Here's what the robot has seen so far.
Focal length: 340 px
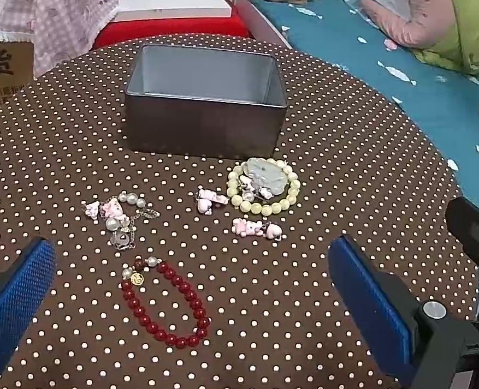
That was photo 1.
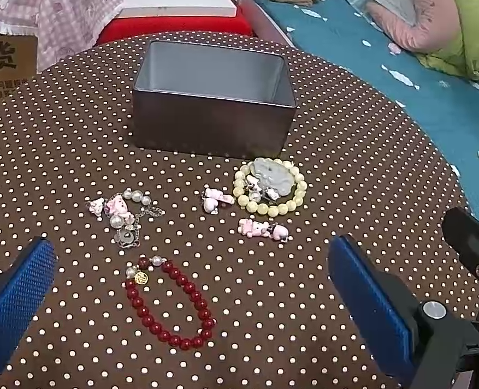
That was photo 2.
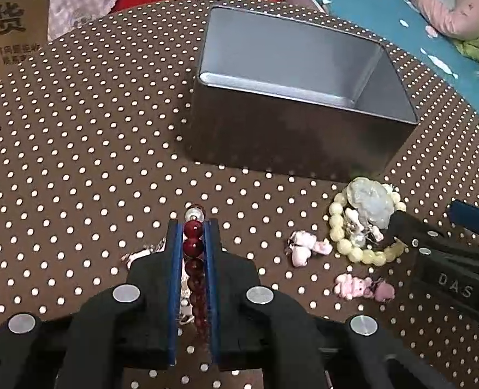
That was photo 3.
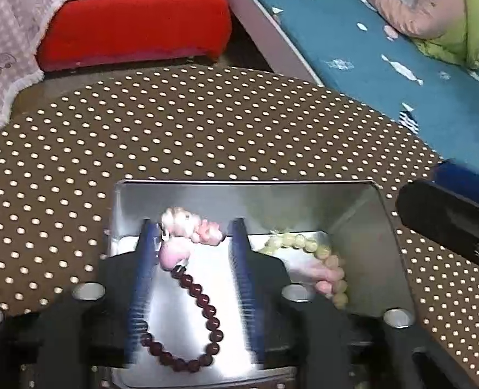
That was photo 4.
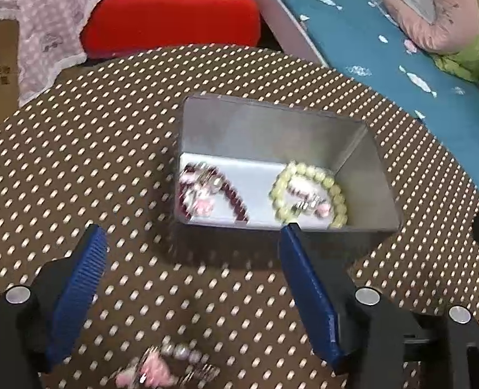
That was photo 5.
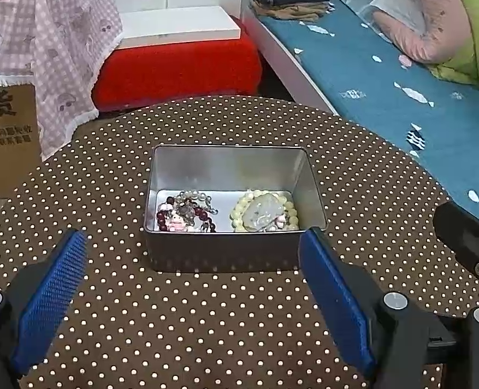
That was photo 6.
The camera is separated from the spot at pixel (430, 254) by 34.2 cm.
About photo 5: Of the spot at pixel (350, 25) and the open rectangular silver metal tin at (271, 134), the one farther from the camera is the spot at pixel (350, 25).
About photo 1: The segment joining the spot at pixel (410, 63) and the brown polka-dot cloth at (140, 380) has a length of 148.1 cm.
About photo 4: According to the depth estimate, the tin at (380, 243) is 18.3 cm from the camera.
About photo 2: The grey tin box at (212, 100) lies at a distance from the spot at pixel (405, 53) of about 142.1 cm.
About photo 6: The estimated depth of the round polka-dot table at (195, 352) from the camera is 25.8 cm.
